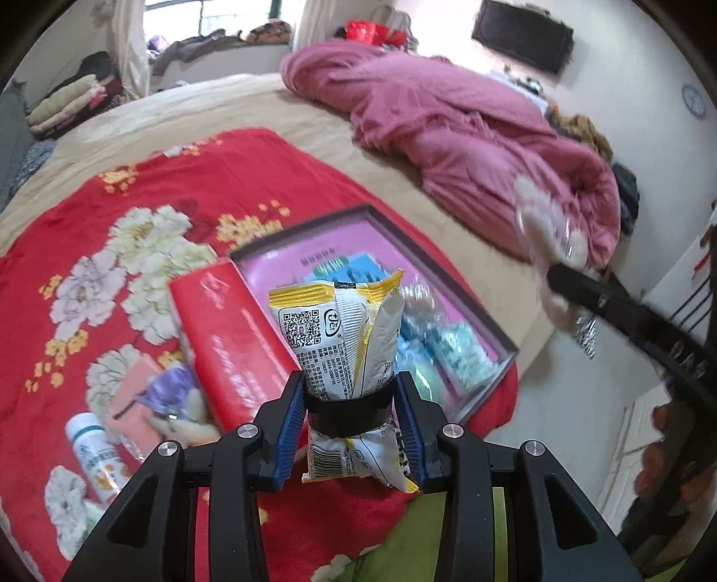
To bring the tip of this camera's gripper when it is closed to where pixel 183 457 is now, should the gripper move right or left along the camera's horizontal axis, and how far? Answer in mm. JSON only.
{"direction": "left", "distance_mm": 52}

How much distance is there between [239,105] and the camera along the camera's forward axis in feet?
2.387

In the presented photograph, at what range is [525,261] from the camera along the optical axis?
1.525ft

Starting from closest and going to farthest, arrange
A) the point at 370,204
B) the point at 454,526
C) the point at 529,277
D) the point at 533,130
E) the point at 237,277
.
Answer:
1. the point at 454,526
2. the point at 237,277
3. the point at 370,204
4. the point at 529,277
5. the point at 533,130

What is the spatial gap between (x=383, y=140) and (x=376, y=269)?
37.2cm

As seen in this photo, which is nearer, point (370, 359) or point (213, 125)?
point (370, 359)

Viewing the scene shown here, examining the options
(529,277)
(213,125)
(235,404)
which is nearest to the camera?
(235,404)

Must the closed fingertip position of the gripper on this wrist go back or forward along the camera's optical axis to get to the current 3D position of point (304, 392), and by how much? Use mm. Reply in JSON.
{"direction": "back", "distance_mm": 22}

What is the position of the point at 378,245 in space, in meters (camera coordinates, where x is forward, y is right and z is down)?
(0.388, 0.036, -0.088)

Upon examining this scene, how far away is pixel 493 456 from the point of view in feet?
0.224

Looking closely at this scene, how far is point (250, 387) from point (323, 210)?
0.323 m

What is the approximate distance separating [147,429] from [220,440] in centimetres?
20.3

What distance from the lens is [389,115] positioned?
546 millimetres

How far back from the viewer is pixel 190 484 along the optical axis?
0.200ft

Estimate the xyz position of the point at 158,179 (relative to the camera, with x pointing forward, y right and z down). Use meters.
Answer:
(0.403, -0.384, -0.251)

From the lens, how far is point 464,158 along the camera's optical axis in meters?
0.427

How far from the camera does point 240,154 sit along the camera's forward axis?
19.04 inches

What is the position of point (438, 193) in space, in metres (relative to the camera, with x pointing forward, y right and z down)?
(0.479, 0.162, -0.215)

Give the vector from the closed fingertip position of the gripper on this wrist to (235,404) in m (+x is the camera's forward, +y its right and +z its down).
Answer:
(0.031, -0.077, 0.029)

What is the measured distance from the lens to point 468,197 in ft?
1.447

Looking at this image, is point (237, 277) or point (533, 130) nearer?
point (237, 277)

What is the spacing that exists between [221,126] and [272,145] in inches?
10.36

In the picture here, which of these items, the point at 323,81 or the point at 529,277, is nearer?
the point at 529,277

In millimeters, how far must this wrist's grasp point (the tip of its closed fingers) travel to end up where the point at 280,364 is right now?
78

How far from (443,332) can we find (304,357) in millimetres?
217

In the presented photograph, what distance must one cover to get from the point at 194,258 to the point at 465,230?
1.468 ft

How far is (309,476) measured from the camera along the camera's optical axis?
119mm
